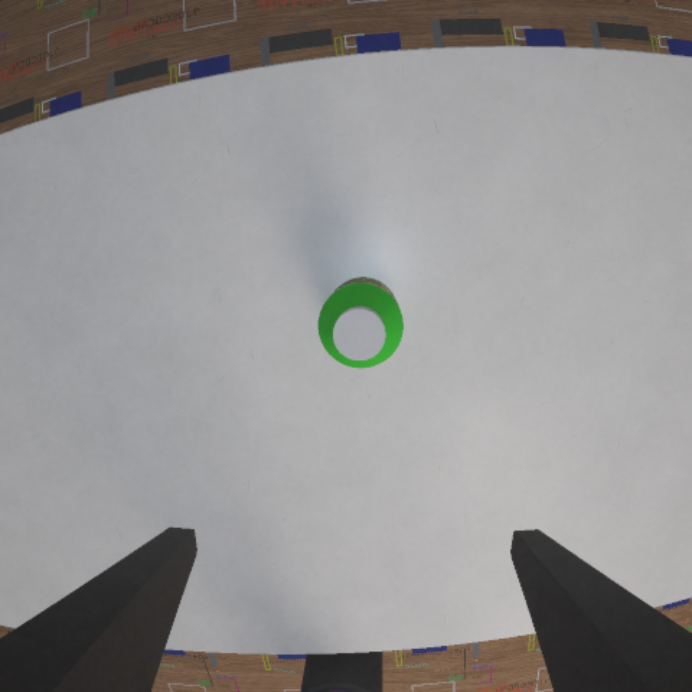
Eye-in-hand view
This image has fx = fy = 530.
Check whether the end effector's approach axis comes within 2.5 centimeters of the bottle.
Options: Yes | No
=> Yes
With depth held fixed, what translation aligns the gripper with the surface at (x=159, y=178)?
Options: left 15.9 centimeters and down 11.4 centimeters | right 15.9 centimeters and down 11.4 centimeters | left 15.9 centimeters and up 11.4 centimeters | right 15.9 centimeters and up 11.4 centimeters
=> left 15.9 centimeters and up 11.4 centimeters
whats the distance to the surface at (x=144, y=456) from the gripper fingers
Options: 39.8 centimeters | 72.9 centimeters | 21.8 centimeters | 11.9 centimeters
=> 39.8 centimeters
